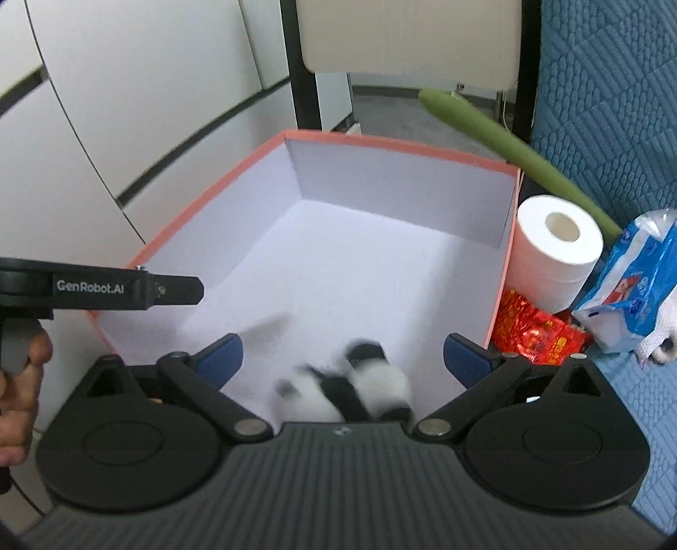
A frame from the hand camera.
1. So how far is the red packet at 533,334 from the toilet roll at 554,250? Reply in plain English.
The actual distance between the red packet at 533,334 and the toilet roll at 554,250 is close to 7.9 centimeters.
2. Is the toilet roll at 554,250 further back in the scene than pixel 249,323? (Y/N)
N
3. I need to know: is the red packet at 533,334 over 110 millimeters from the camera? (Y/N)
Y
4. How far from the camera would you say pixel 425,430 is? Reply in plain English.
Pixel 425,430 sits 5.3 centimeters from the camera.
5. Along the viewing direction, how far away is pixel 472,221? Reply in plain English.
The range from the camera to pixel 472,221 is 34.7 centimeters.
